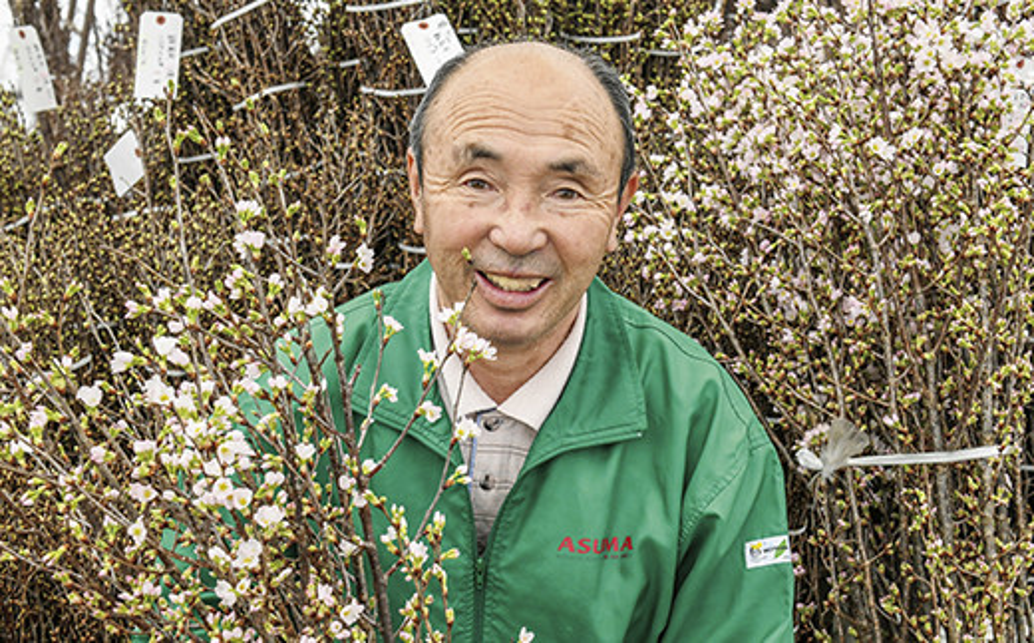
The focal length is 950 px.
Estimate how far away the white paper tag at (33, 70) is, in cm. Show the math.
Edge pixels: (20, 26), (42, 112)
Actual span: about 35.4 cm
Span in the image = sqrt((42 - 20)^2 + (112 - 26)^2) = 89 px
Depth = focal length * actual span / span in the image = 950 * 35.4 / 89 = 377.9 cm
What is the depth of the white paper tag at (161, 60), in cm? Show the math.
Edge pixels: (162, 11), (154, 99)
Actual span: about 30.2 cm
Span in the image = sqrt((162 - 154)^2 + (99 - 11)^2) = 88 px
Depth = focal length * actual span / span in the image = 950 * 30.2 / 88 = 326.0 cm
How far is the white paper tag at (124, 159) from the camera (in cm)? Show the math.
Edge pixels: (131, 129), (119, 197)
Actual span: about 22.4 cm
Span in the image = sqrt((131 - 119)^2 + (197 - 129)^2) = 69 px
Depth = focal length * actual span / span in the image = 950 * 22.4 / 69 = 308.4 cm
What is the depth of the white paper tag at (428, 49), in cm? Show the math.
Edge pixels: (403, 24), (430, 83)
Actual span: about 20.4 cm
Span in the image = sqrt((430 - 403)^2 + (83 - 24)^2) = 65 px
Depth = focal length * actual span / span in the image = 950 * 20.4 / 65 = 298.2 cm
